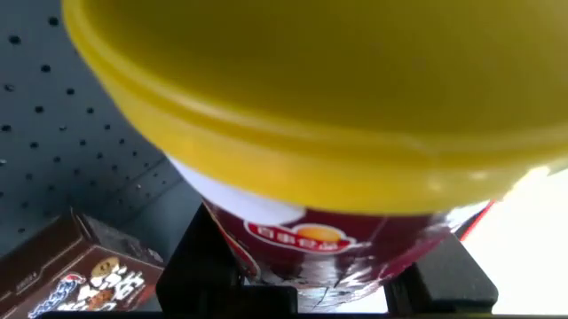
camera depth of the surface at x=72, y=103 (millimetres):
232
camera depth of the surface at x=54, y=190 (millimetres):
276
camera depth of the surface at x=51, y=239 (millimetres):
209
camera depth of the surface at x=16, y=190 (millimetres):
250
camera depth of the surface at x=63, y=138 (millimetres):
247
camera depth of the surface at x=101, y=166 (millimetres):
295
the surface at x=66, y=104 camera depth (millimetres):
230
